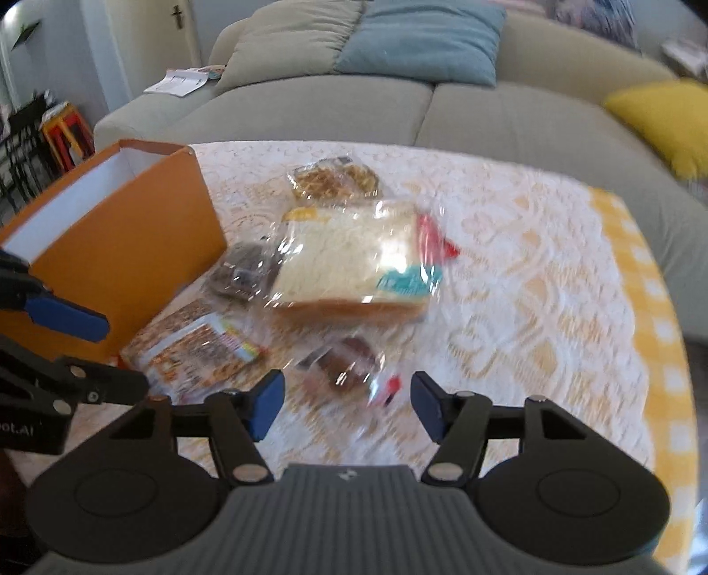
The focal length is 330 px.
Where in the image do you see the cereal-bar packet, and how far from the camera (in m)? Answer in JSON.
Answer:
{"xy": [195, 349], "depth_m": 0.198}

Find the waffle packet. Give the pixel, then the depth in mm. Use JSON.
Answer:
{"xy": [332, 181], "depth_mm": 326}

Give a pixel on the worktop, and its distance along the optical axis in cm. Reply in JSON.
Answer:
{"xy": [553, 274], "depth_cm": 25.7}

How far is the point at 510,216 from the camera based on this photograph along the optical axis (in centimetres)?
31.5

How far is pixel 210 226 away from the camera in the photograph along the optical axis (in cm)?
27.6

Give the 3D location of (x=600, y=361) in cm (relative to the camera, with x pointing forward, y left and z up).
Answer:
(19.6, -19.2, -4.8)

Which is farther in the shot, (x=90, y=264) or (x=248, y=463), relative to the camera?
(x=90, y=264)

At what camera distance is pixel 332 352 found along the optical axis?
0.196 m

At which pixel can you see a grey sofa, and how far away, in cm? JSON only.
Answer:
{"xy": [398, 110], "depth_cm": 57.0}

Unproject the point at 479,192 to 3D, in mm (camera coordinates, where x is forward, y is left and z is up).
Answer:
(346, -149, 122)

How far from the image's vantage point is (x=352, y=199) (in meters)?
0.305

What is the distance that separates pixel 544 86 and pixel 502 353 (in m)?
0.995

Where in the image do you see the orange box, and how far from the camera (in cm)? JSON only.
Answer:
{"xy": [119, 248], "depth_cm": 20.6}

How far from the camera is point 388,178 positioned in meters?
0.375

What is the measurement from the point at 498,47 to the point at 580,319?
89.6 cm

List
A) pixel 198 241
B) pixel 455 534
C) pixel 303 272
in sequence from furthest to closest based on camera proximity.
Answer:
pixel 198 241
pixel 303 272
pixel 455 534

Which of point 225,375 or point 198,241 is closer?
point 225,375

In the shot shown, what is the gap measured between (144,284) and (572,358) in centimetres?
34.2

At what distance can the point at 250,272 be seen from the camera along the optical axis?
25.1cm

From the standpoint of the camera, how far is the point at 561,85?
703mm

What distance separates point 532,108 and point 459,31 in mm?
332

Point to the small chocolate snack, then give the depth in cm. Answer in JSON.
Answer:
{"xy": [350, 367], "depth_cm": 18.8}

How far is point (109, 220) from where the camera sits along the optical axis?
0.190 m
